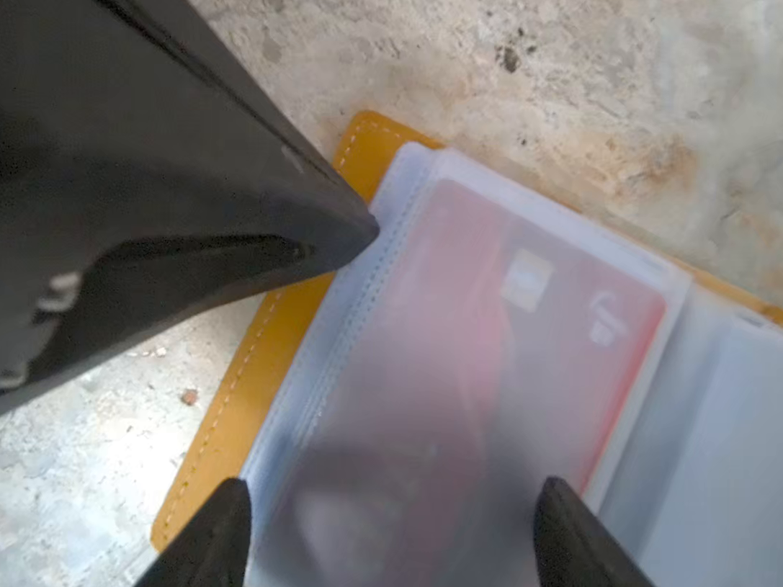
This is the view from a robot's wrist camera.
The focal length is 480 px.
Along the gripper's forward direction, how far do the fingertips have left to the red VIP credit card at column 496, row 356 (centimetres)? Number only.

1.8

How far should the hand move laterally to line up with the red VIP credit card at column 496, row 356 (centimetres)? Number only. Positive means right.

2.5

